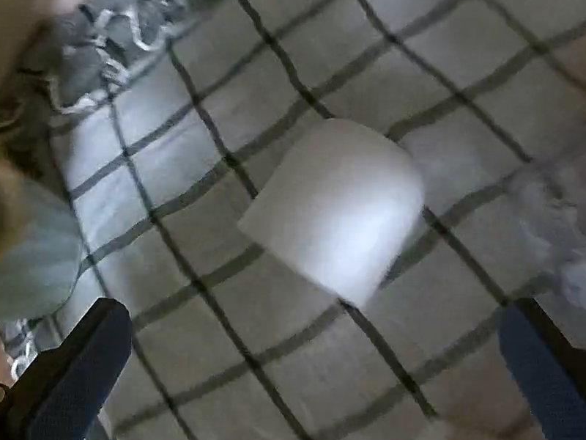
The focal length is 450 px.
[request] Can I get the width of the cup at pixel <338, 210>?
[reply] 2.5 inches
[request] What's the z-distance of the cup at pixel <338, 210> from the camera?
[reply] 7.0 inches
